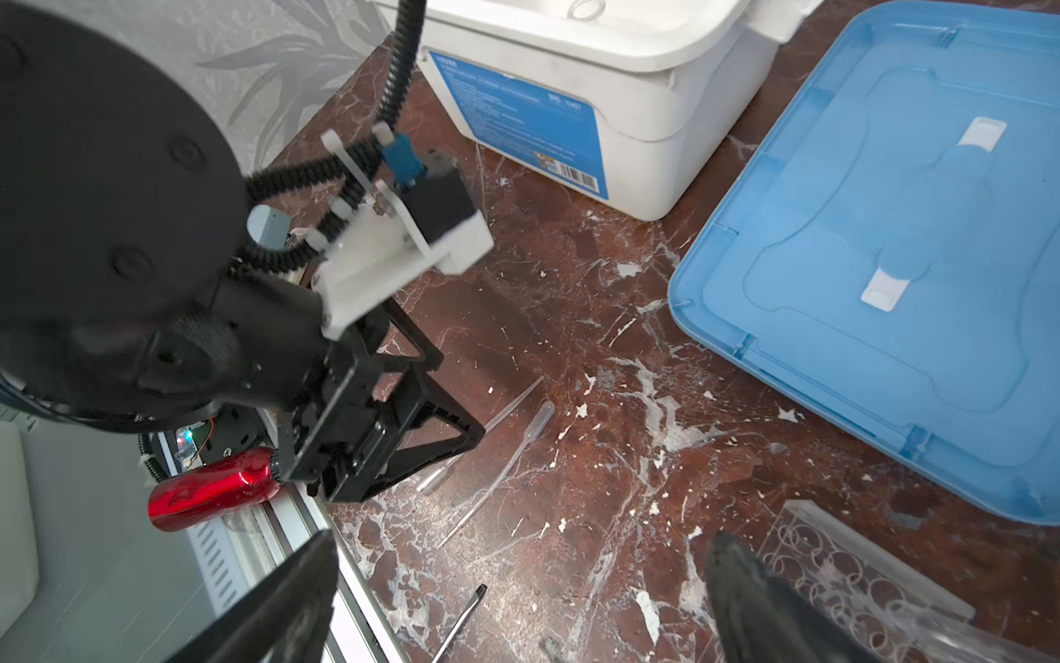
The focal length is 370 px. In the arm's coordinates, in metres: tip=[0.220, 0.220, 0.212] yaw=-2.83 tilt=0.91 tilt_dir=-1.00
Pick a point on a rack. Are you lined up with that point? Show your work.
Rack: pixel (849, 568)
Where the gripper would land, going straight down: (600, 518)
Error right in the picture ≈ 0.143 m
Error up in the picture ≈ -0.025 m
Picture right, in the arm's axes = (cos(yaw), sin(yaw)) = (cos(-2.83), sin(-2.83)) = (-0.952, -0.307)
Picture up, in the arm's axes = (-sin(yaw), cos(yaw)) = (0.307, -0.952)
Move = error right · picture right + error up · picture up = 0.143 · (-0.952, -0.307) + (-0.025) · (0.307, -0.952) = (-0.144, -0.020) m
Target = tip + move = (0.220, 0.220) + (-0.144, -0.020) = (0.076, 0.200) m
Length of the move = √((-0.144)² + (-0.020)²) = 0.145 m
Lined up (within 0.02 m)? 0.145 ≥ 0.02, so no
